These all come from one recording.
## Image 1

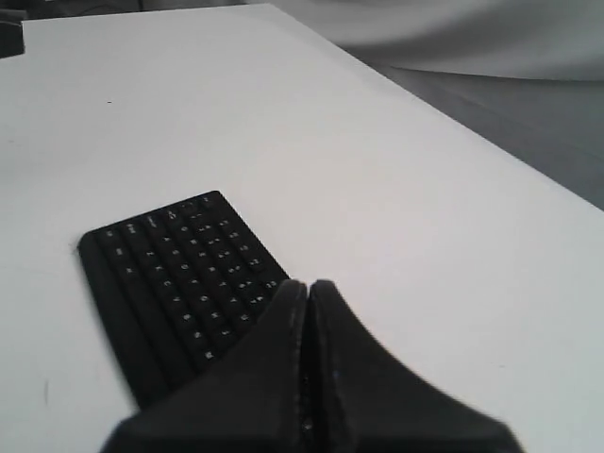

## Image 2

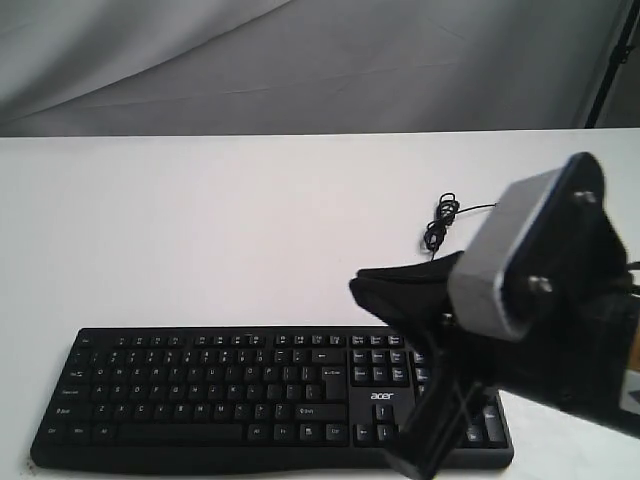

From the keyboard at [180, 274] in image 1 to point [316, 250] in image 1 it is 0.138 meters.
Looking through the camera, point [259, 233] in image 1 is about 0.475 meters away.
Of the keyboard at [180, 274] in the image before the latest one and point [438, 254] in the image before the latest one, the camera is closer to the keyboard at [180, 274] in the image before the latest one.
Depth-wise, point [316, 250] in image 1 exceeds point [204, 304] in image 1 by 0.091 meters.
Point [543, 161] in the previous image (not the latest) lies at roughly 1.113 meters from the camera.
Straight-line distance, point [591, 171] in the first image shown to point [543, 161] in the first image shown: 0.107 meters.
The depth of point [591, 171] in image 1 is 1.032 meters.
